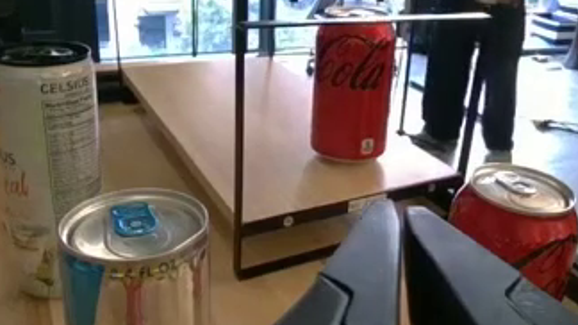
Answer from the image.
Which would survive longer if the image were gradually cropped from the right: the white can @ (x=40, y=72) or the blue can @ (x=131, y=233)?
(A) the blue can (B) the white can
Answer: (B) the white can
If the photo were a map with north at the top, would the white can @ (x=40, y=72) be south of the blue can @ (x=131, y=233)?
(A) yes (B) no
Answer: (B) no
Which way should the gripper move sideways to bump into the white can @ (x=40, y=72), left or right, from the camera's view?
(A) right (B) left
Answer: (B) left
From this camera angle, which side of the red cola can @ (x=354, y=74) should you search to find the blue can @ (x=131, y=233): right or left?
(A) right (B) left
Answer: (B) left
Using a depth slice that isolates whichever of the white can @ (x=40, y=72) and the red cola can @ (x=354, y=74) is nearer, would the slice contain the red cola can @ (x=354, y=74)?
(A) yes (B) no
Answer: (B) no
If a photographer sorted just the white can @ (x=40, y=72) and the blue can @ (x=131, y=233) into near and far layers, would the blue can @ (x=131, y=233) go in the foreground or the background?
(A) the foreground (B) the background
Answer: (A) the foreground
